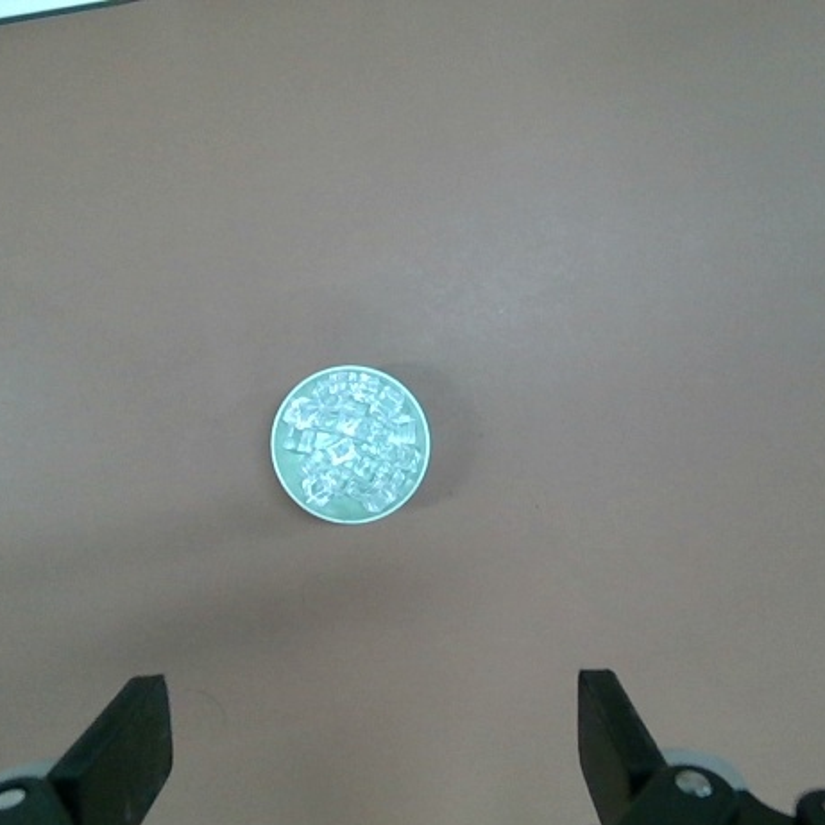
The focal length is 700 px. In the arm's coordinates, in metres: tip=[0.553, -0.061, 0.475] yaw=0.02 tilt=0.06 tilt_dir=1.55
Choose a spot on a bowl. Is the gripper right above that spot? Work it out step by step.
Bowl: pixel (283, 450)
Going straight down, the gripper lands at: (403, 469)
Offset right in the image ≈ -0.103 m
Offset up in the image ≈ 0.019 m
Image right, in the arm's axes = (cos(yaw), sin(yaw)) = (cos(0.02), sin(0.02)) = (1.000, 0.020)
Image up, in the arm's axes = (-sin(yaw), cos(yaw)) = (-0.020, 1.000)
Move = offset right × image right + offset up × image up = -0.103 × (1.000, 0.020) + 0.019 × (-0.020, 1.000) = (-0.103, 0.017) m
New position = tip + move = (0.553, -0.061) + (-0.103, 0.017) = (0.450, -0.044) m
Length of the move = √((-0.103)² + 0.017²) = 0.104 m
Lined up (within 0.02 m)? 0.104 ≥ 0.02, so no
